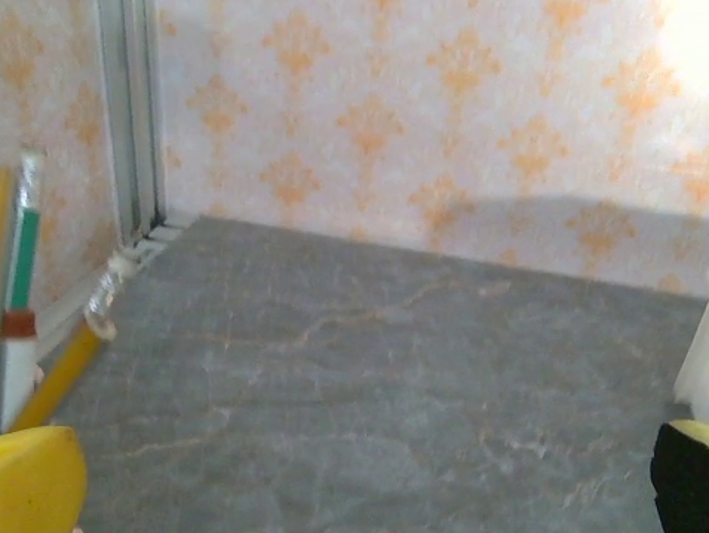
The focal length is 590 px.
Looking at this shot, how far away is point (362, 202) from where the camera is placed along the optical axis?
54.5cm

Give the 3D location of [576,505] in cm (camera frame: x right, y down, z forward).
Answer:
(11.0, 11.8, 29.3)

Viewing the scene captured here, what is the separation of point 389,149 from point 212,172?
17.4 centimetres

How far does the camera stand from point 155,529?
26.3cm

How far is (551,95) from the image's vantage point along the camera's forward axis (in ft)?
1.541

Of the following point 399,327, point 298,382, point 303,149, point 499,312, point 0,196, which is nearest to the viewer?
point 0,196

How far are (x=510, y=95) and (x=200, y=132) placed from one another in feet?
0.929

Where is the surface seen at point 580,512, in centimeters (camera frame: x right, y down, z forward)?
(11.1, 12.1, 29.0)

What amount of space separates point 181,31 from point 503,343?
1.240ft

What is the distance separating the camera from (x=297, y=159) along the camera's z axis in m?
0.538

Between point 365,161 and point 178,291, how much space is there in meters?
0.203

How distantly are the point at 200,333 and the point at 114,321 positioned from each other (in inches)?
2.36

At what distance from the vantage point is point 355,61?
487 millimetres

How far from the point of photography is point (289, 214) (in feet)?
1.851

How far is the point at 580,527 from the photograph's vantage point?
0.926 ft

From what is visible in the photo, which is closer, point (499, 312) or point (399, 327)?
point (399, 327)

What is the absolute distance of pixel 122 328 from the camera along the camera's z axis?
38.9cm

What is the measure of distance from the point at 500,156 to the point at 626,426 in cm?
24.6

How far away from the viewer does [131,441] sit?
305 millimetres

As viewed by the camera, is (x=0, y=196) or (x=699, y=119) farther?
(x=699, y=119)

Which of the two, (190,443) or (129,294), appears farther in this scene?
(129,294)

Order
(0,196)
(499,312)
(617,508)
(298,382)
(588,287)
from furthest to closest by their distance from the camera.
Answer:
(588,287) > (499,312) > (298,382) > (617,508) > (0,196)

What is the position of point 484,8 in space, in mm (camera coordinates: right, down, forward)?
(102, -204, 449)
